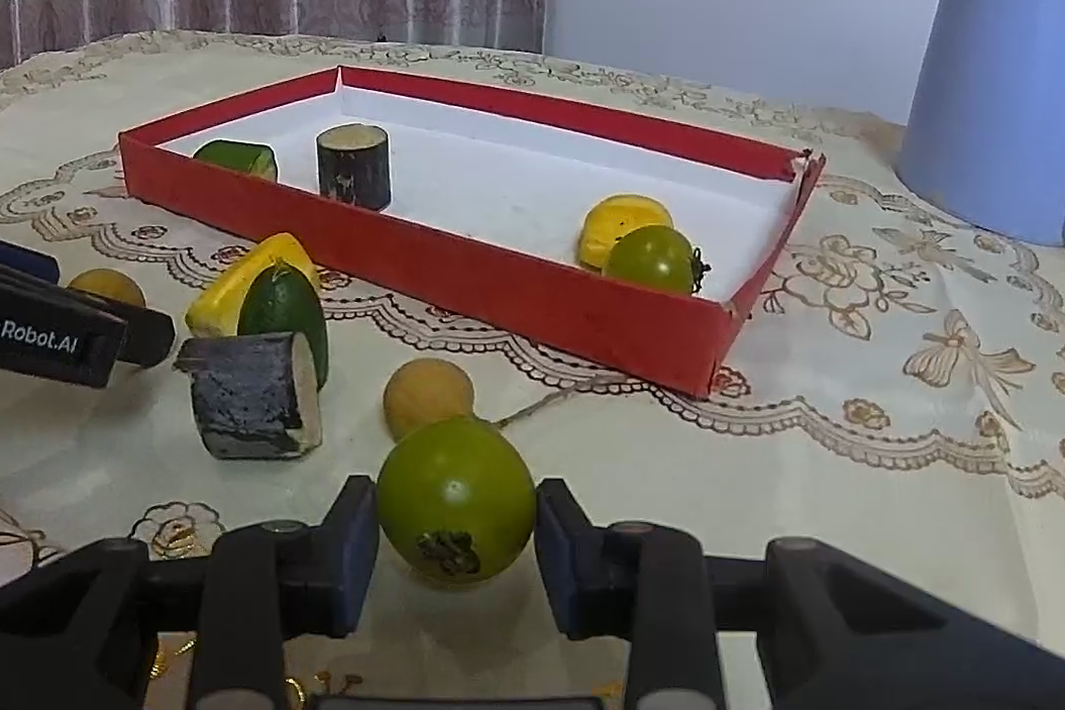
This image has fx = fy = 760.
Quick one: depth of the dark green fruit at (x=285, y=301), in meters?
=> approximately 0.226 meters
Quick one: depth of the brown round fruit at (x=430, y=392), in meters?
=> approximately 0.209 meters
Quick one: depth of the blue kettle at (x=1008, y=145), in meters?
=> approximately 0.375 meters
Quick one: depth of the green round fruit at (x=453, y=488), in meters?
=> approximately 0.132 meters
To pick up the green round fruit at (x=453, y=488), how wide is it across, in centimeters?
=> approximately 2.9 centimeters
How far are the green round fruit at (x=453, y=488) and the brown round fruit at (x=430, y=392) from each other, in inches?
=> approximately 3.1 inches
